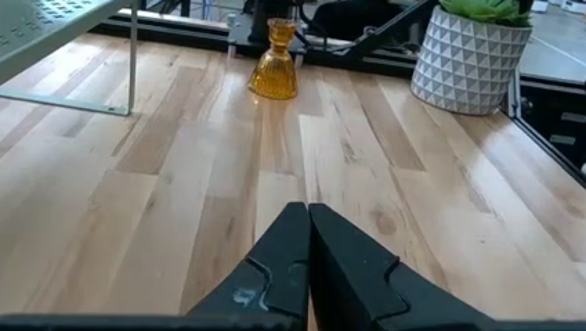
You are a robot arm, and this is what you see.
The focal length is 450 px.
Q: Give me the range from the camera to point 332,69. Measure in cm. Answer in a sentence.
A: Point 332,69 sits 76.6 cm from the camera.
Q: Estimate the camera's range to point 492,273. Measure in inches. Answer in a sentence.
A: From where the picture was taken, point 492,273 is about 14.7 in away.
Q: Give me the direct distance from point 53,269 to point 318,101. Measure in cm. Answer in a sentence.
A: The estimated distance from point 318,101 to point 53,269 is 41.9 cm.
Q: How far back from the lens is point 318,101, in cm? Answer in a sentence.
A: The z-distance from the camera to point 318,101 is 62.6 cm.
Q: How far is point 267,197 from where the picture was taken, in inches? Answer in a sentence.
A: The depth of point 267,197 is 16.0 in.
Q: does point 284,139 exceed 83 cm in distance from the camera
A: No
